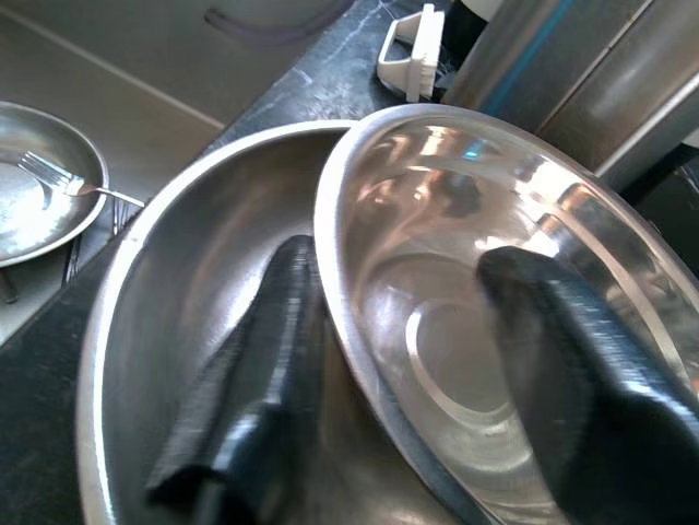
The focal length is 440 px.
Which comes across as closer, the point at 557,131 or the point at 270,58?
the point at 557,131

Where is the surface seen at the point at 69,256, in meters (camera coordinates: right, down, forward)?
(-0.231, 0.004, 0.358)

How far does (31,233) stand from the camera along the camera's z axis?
1.161 ft

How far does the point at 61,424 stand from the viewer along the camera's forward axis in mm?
102

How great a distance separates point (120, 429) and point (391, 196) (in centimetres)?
9.8

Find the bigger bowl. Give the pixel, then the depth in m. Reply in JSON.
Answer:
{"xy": [175, 329], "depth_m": 0.104}

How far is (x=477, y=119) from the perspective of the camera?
0.15m

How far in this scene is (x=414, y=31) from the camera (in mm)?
271

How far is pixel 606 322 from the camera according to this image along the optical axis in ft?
0.21

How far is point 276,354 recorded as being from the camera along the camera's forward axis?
0.06m

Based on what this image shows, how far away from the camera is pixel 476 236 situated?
0.514 ft

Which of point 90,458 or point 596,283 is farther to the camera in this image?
point 596,283

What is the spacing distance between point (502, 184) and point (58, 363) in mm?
148

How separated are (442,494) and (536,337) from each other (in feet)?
0.10

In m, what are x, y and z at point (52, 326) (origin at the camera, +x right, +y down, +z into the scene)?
(-0.078, 0.020, 0.114)

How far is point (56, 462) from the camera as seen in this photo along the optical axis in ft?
0.32

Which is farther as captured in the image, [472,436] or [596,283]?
[596,283]

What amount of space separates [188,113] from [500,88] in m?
0.39
